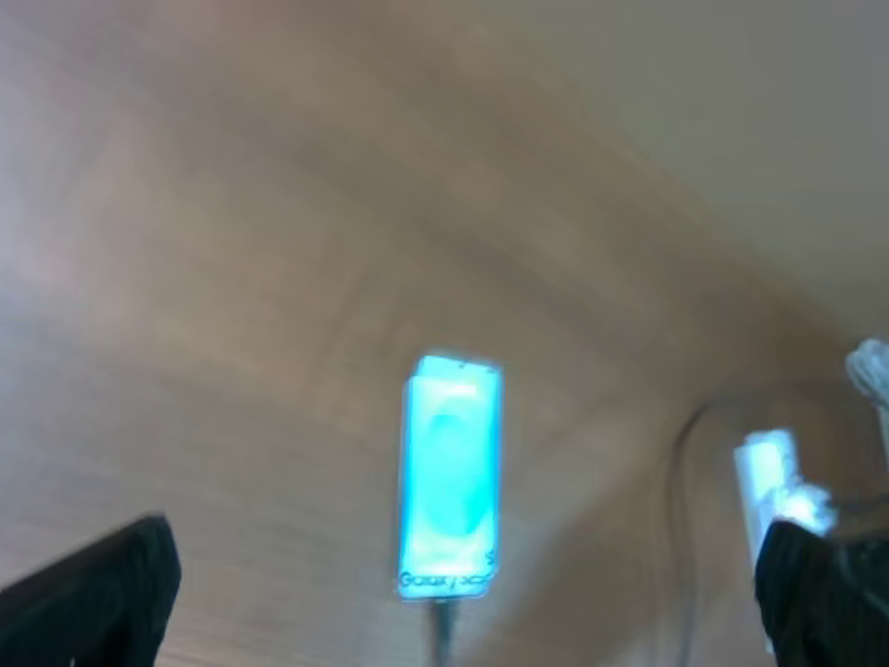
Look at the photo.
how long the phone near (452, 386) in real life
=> Approximately 16.3 centimetres
